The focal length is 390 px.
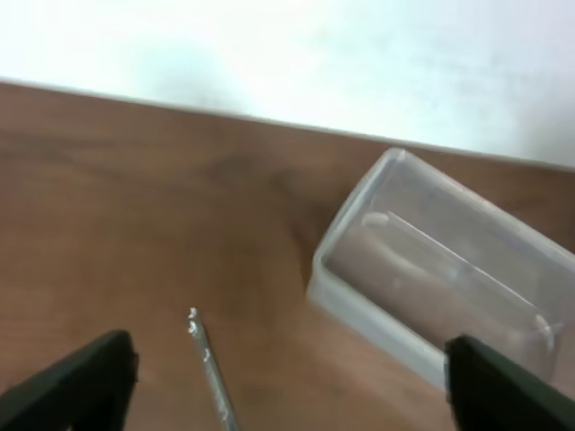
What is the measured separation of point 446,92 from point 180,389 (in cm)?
46.7

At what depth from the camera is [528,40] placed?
42.6 cm

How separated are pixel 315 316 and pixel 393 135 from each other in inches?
11.89

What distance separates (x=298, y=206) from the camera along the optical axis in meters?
0.495

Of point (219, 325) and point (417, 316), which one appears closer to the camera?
point (219, 325)

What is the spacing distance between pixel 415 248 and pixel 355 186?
0.113 m

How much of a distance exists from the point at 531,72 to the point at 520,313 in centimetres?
29.4

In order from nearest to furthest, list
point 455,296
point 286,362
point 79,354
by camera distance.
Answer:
point 79,354, point 286,362, point 455,296

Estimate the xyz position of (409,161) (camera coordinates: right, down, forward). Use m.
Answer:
(0.138, -0.062, 0.438)

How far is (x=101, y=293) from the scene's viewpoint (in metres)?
0.406

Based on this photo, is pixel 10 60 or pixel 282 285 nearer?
pixel 282 285

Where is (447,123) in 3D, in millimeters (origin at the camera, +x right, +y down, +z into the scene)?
(228, -131, 550)

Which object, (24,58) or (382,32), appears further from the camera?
(24,58)

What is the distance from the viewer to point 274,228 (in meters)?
0.476

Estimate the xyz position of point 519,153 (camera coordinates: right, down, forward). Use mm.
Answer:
(360, -96, 596)

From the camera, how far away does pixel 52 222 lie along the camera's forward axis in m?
0.434

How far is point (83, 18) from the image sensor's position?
43.8cm

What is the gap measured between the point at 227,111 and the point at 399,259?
12.14 inches

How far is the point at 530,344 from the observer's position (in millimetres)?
454

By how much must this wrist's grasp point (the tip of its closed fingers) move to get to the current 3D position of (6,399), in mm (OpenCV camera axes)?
(-45, -5, -34)

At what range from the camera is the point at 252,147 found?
0.529 m

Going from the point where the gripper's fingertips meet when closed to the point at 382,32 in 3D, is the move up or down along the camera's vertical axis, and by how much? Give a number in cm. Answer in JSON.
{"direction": "up", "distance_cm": 23.7}

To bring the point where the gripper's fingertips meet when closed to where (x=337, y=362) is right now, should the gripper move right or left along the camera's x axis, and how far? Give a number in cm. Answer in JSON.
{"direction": "right", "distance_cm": 5.2}

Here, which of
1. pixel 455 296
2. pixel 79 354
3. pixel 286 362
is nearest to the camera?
pixel 79 354

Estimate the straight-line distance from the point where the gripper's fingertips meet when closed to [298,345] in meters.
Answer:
0.334

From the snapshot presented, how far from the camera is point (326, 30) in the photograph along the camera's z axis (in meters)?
0.431

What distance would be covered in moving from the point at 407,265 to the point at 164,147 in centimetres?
34.3
